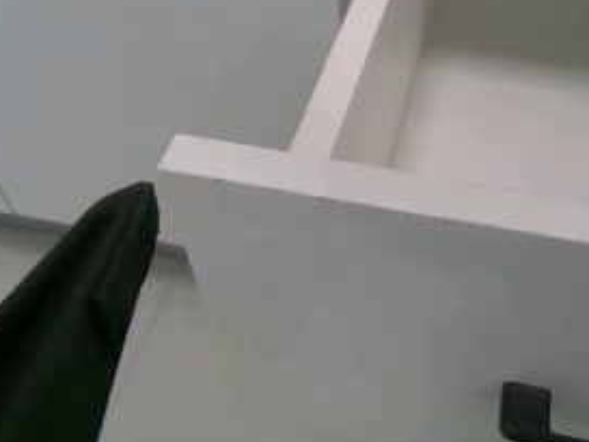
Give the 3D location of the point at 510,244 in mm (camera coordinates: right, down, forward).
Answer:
(74, 8, 232)

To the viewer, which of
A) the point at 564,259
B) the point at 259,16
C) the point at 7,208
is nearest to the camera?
the point at 564,259

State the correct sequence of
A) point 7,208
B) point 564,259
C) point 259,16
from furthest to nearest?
1. point 7,208
2. point 259,16
3. point 564,259

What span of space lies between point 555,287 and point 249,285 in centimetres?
12.4

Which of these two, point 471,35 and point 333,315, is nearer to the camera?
point 333,315

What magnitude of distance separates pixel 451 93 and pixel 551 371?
0.249 metres

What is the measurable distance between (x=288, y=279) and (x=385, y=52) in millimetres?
141

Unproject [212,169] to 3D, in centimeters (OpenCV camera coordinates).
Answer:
(-2.8, -1.8, 25.3)

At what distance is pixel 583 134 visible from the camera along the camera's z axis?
448 millimetres

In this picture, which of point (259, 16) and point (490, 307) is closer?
point (490, 307)

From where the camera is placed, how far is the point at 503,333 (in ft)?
0.885

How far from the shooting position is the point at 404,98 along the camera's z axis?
0.454 meters

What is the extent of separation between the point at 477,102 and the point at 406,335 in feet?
0.778

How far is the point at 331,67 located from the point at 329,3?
162mm

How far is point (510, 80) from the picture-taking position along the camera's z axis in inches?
18.98

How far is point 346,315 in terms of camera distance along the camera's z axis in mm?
292

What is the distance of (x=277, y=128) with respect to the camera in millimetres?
555

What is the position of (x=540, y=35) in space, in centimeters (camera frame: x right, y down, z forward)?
(18.4, -13.8, 50.8)

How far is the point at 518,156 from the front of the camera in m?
0.441

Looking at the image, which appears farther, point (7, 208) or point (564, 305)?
point (7, 208)

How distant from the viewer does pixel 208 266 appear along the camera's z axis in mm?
293

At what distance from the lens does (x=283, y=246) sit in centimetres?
27.0

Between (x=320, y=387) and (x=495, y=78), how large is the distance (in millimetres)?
261
